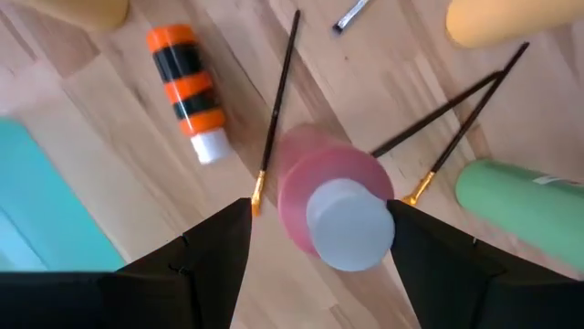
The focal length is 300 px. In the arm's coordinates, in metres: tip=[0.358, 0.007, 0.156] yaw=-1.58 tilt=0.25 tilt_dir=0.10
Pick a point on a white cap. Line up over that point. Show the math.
White cap: pixel (349, 224)
Where the gripper would land: (321, 218)
Gap right in the image ≈ 0.008 m
Gap up in the image ≈ 0.001 m
Image right, in the arm's axes = (cos(yaw), sin(yaw)) = (cos(-1.58), sin(-1.58)) = (-0.009, -1.000)
Image up, in the arm's axes = (-sin(yaw), cos(yaw)) = (1.000, -0.009)
Move = gap right × image right + gap up × image up = 0.008 × (-0.009, -1.000) + 0.001 × (1.000, -0.009) = (0.001, -0.008) m
Target = tip + move = (0.358, 0.007) + (0.001, -0.008) = (0.359, -0.001) m
Length of the move = √(0.001² + (-0.008)²) = 0.008 m
Lined up to begin with (within 0.02 m)? 0.008 < 0.02, so yes
